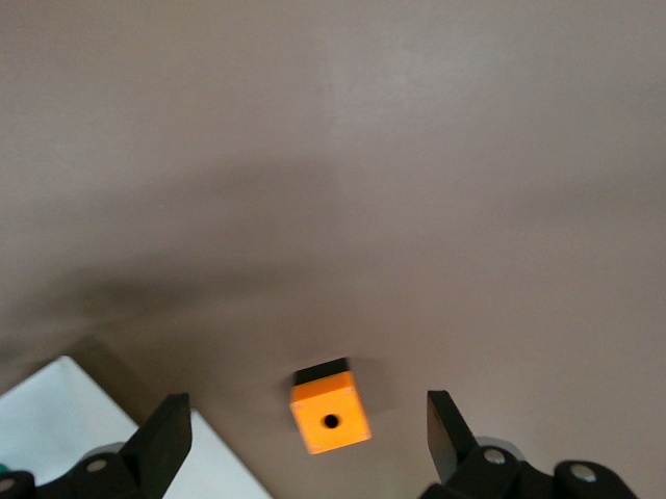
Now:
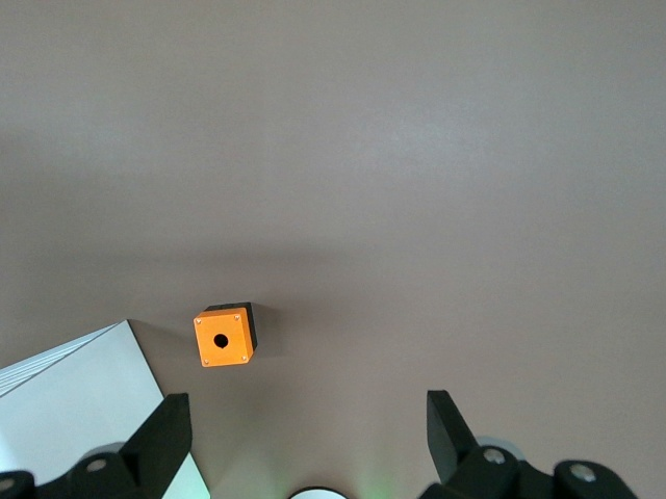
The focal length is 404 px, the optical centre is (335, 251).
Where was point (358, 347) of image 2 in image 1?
[485, 381]
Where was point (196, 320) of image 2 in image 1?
[295, 404]
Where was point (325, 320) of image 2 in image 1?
[442, 359]
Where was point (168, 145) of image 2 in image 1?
[200, 181]
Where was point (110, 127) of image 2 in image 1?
[113, 172]
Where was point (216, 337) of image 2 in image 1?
[325, 419]
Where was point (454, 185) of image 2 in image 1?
[591, 165]
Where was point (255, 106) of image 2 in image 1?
[314, 106]
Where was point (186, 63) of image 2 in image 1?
[204, 60]
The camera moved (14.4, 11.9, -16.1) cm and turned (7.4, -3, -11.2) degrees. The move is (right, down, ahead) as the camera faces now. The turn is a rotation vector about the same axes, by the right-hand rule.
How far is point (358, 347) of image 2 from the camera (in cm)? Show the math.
Match in image 1: (485, 381)
Lens distortion: small
Corrected for the turn = (485, 381) rotated by (-7.4, 3, 11.2) degrees = (483, 476)
Parallax in y = 476 − 347 = 129 px
Pixels from centre = 476 − 251 = 225 px
Depth = (focal length × move down − pixels from centre × move ahead) ÷ parallax = (404 × 11.9 − 225 × (-16.1)) ÷ 129 = (4807.6 − (-3622.5)) ÷ 129 = 8430.1 ÷ 129 = 65.3 cm
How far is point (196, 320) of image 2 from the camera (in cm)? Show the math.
Match in image 1: (295, 404)
Lens distortion: small
Corrected for the turn = (295, 404) rotated by (-7.4, 3, 11.2) degrees = (279, 456)
Parallax in y = 456 − 320 = 136 px
Pixels from centre = 456 − 251 = 205 px
Depth = (focal length × move down − pixels from centre × move ahead) ÷ parallax = (404 × 11.9 − 205 × (-16.1)) ÷ 136 = (4807.6 − (-3300.5)) ÷ 136 = 8108.1 ÷ 136 = 59.6 cm
